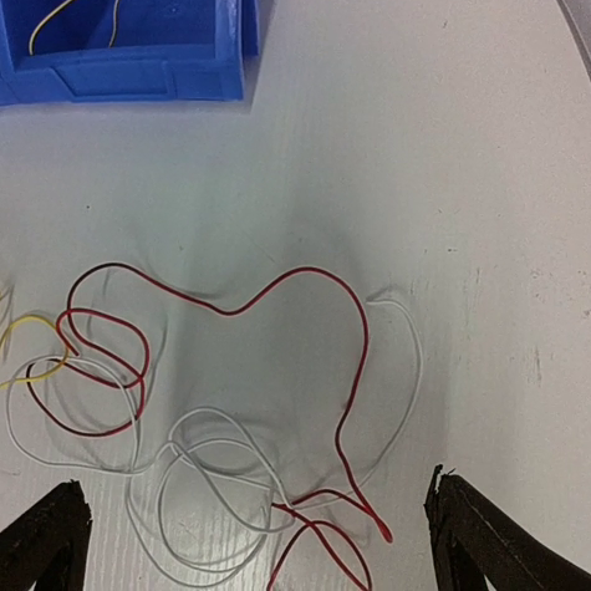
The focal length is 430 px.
what correction lines the end effector up with the three-compartment blue bin at (182, 46)? horizontal and vertical
Measure in inches.
=> left: 1.5in, up: 4.6in
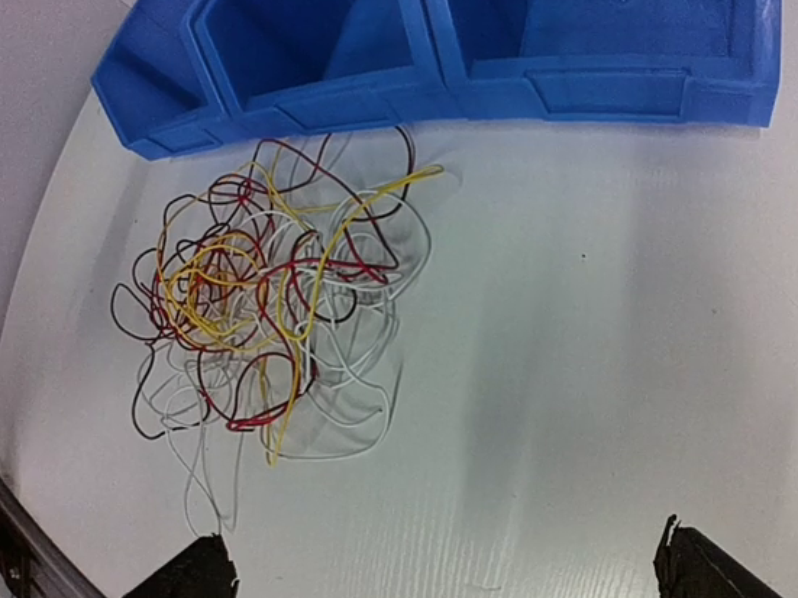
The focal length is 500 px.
what correction lines the end effector up with the three-compartment blue bin at (223, 55)? horizontal and vertical
Measure in inches.
=> left: 5.2in, up: 4.7in
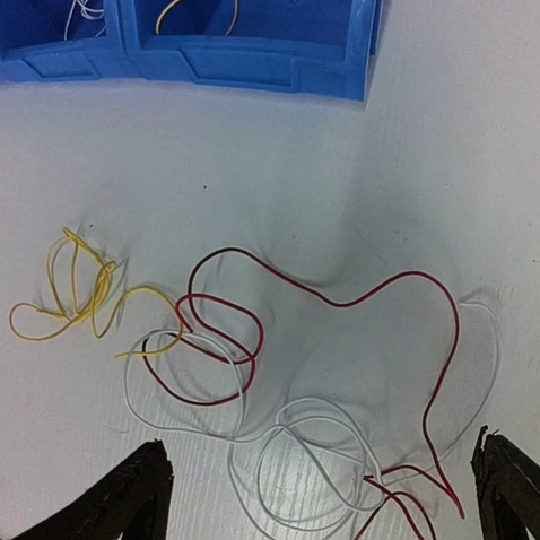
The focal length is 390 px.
what correction lines the end effector up with the three-compartment blue bin at (311, 45)? horizontal and vertical
Measure in inches.
=> left: 0.2in, up: 4.5in
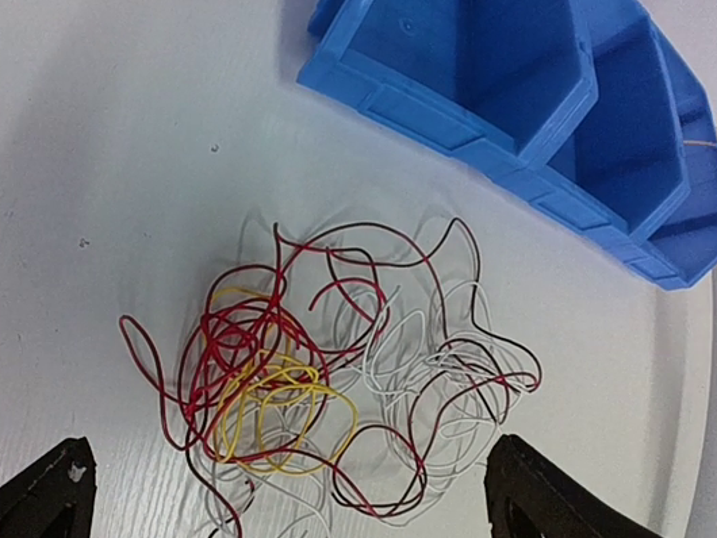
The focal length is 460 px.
what correction lines the end effector up with the three-compartment blue bin at (572, 104)? horizontal and vertical
Measure in inches.
=> right: 6.6in, up: 2.3in
